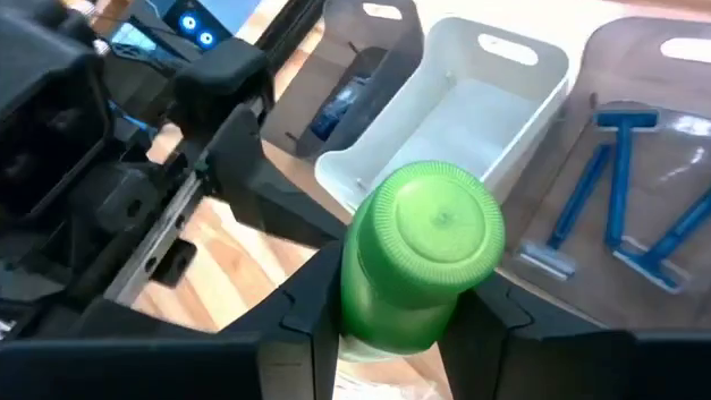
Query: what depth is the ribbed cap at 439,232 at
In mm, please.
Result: Roughly 64 mm from the viewpoint.
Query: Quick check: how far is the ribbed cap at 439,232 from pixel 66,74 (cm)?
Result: Around 11.1 cm.
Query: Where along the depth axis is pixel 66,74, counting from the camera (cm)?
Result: Close to 10.3 cm.
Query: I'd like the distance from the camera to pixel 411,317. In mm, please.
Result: I'd say 76 mm.
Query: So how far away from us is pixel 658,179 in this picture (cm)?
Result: The camera is 27.3 cm from pixel 658,179.
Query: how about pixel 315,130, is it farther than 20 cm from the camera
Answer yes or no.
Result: Yes.
